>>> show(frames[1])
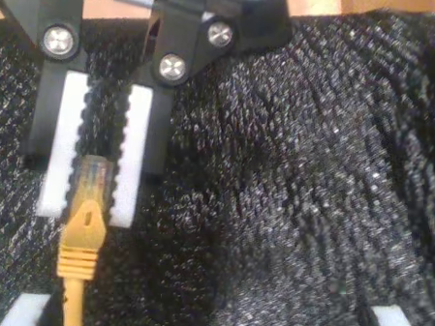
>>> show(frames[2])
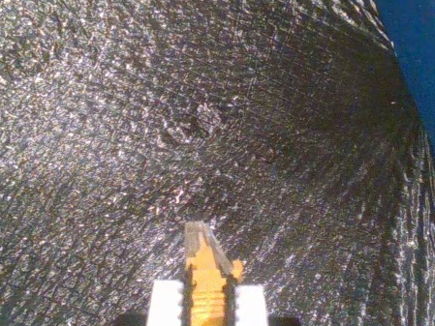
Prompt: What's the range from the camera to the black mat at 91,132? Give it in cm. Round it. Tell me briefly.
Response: 36 centimeters or so.

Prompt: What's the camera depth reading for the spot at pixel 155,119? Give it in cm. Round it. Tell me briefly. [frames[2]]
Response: 37 centimeters or so.

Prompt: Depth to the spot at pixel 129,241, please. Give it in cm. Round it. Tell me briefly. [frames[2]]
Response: I'd say 36 centimeters.

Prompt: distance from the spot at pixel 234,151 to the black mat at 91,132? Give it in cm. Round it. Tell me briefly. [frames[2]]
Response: I get 9 centimeters.

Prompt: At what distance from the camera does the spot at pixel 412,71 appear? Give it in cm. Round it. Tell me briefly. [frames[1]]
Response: Somewhere near 51 centimeters.

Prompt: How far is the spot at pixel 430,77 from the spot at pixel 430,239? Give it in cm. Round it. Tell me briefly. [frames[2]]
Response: Just about 14 centimeters.

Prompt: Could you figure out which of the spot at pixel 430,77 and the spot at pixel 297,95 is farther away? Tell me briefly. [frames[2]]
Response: It would be the spot at pixel 430,77.

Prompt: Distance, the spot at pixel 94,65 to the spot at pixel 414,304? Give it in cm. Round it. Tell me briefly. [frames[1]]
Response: Roughly 32 centimeters.

